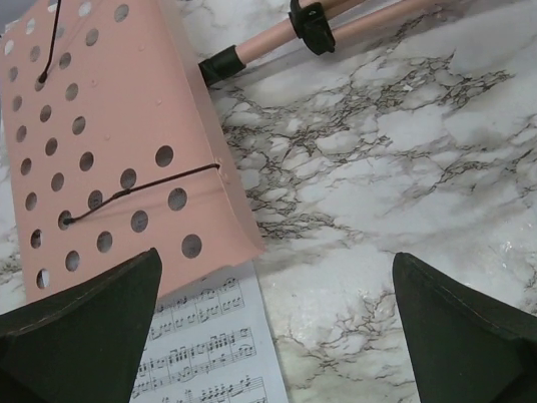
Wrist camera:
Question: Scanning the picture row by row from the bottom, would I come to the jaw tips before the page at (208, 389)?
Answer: No.

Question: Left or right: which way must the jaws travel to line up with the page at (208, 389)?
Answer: My answer: left.

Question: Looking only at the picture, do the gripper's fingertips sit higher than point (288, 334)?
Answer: Yes.

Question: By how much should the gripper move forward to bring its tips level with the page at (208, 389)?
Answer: 14 mm in the pointing direction.

